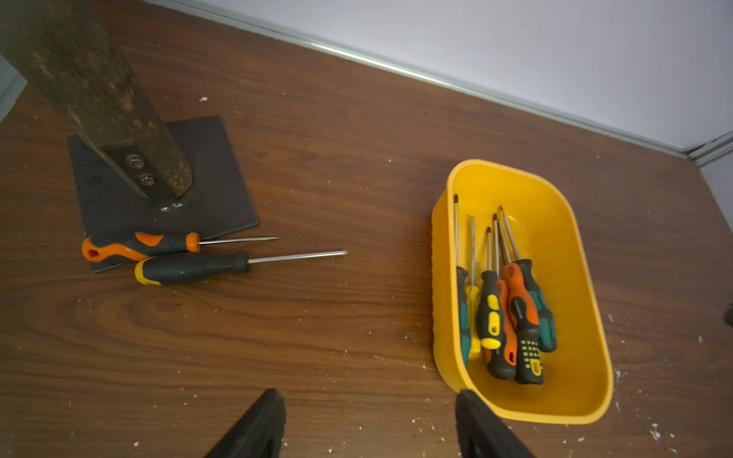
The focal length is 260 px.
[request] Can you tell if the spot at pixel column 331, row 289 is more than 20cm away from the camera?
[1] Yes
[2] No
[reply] 1
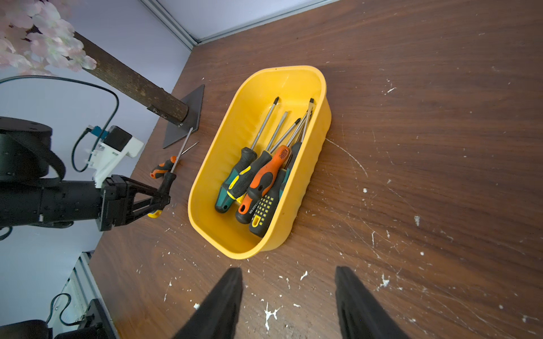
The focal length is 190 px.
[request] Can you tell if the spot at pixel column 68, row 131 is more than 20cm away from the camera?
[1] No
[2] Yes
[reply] 2
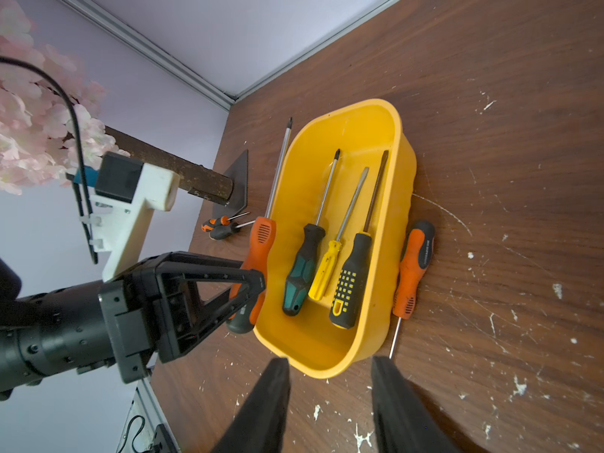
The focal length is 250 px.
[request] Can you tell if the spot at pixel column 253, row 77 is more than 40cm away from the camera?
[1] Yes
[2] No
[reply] 1
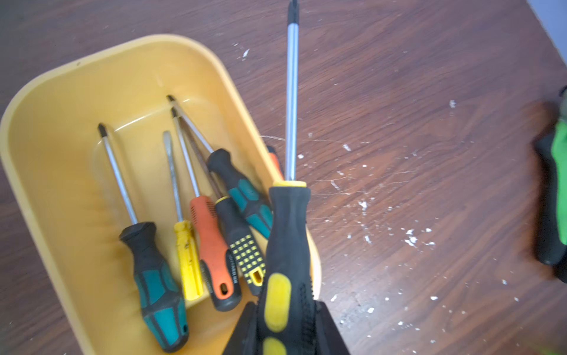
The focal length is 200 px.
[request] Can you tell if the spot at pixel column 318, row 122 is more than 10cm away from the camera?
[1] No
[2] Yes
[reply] 2
